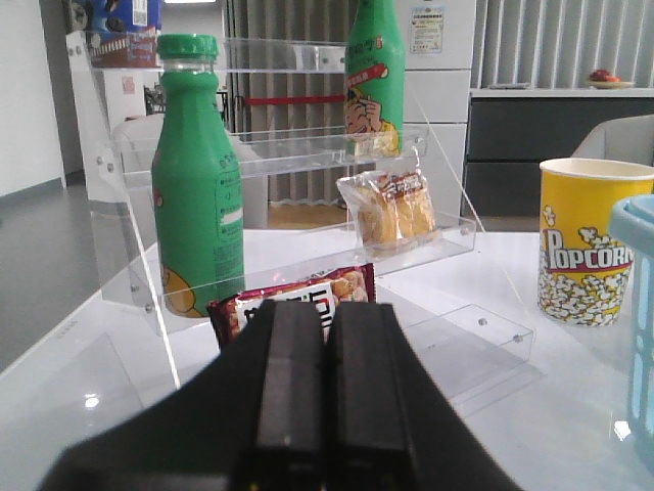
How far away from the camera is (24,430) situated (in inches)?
16.33

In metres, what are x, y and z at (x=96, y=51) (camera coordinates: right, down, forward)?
(-0.207, -0.153, 0.452)

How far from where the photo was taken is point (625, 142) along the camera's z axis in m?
1.562

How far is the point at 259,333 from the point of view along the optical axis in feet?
0.323

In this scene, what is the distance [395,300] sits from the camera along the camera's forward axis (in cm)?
66.0

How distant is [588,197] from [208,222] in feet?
1.305

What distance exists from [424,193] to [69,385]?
0.390 meters

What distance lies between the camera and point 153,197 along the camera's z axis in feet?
1.249

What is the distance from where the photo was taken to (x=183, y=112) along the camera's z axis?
358 millimetres

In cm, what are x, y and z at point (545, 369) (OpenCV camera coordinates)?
(21.5, 14.6, 50.1)

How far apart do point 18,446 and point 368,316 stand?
1.363ft

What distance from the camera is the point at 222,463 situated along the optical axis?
0.063m

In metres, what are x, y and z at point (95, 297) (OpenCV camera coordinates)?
(-0.305, 0.098, 0.664)

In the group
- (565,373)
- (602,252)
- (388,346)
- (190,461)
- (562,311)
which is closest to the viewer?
(190,461)

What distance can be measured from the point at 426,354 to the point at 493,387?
76 mm

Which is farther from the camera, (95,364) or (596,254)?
(596,254)

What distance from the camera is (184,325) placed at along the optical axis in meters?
0.379

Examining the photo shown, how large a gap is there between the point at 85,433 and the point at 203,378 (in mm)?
403

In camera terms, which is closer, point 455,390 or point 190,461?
point 190,461

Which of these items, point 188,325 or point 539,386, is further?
point 539,386

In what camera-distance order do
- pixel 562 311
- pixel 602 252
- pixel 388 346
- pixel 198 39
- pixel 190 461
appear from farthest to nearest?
pixel 562 311
pixel 602 252
pixel 198 39
pixel 388 346
pixel 190 461

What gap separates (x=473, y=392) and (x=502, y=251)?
41.9 cm

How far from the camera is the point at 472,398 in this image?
1.495ft
